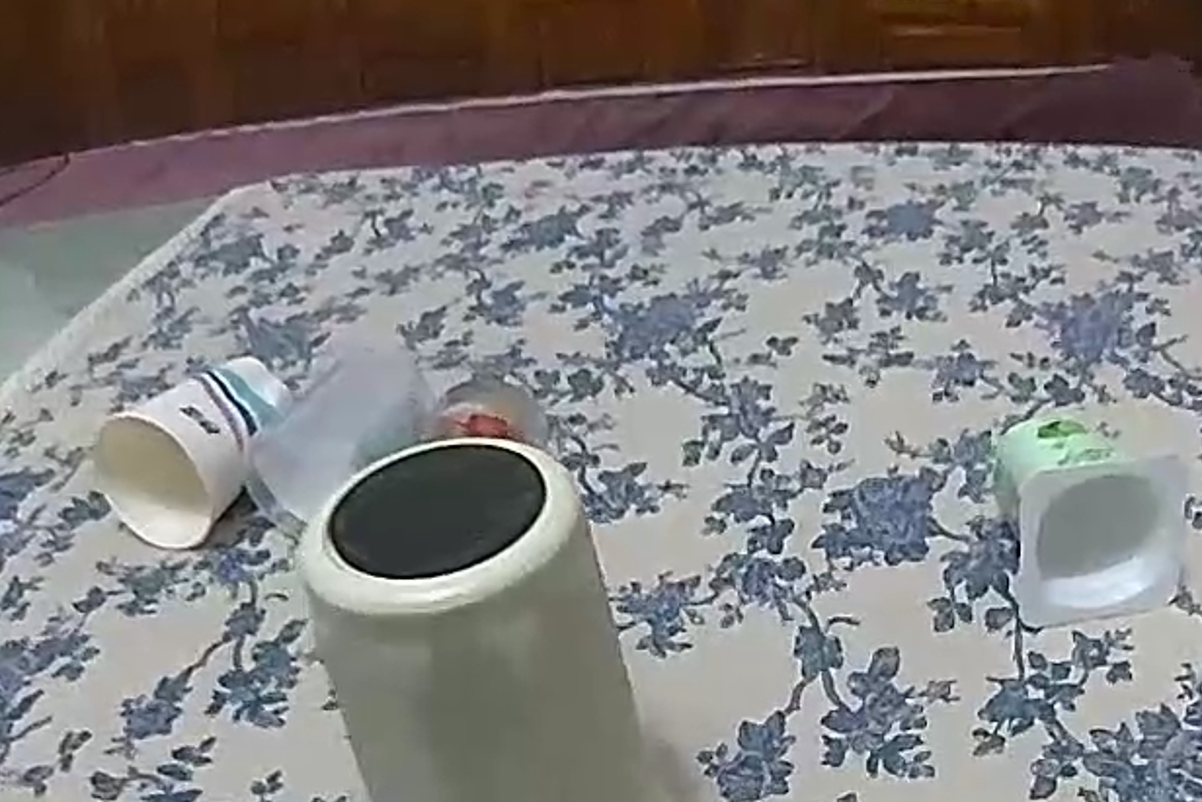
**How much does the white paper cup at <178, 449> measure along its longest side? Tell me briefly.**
I'd say 9.7 centimeters.

